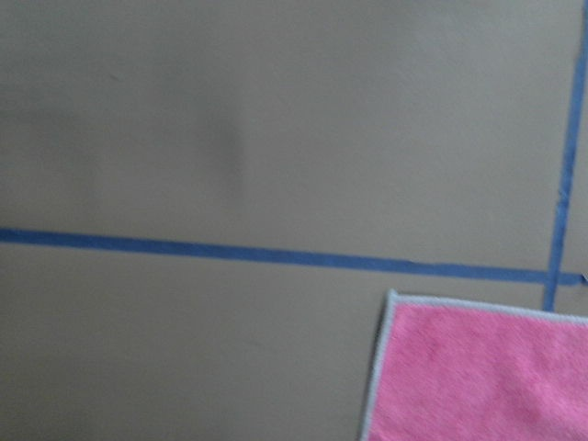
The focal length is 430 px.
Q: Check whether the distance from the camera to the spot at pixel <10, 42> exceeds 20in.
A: no
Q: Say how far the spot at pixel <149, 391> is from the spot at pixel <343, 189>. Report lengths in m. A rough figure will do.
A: 0.19m
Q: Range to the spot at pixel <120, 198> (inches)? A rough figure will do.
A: 11in
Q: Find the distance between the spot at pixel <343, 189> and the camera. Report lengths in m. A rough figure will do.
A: 0.30m
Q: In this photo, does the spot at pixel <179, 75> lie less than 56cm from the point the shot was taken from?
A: yes
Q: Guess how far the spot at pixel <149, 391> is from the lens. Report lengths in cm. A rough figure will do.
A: 30cm
